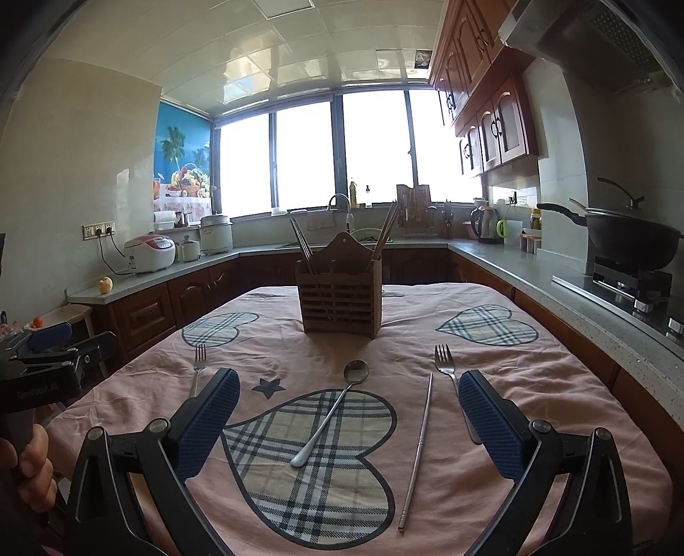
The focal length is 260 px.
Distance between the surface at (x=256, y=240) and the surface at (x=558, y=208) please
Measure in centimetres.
About 232.6 centimetres apart.
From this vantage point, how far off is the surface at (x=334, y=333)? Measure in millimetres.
485 millimetres.
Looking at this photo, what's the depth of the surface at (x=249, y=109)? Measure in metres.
About 2.091 metres.
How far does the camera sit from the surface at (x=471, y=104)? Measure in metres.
The depth is 1.145 metres.
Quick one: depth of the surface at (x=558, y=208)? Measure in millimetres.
It's roughly 574 millimetres from the lens.
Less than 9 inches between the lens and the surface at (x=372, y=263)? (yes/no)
No
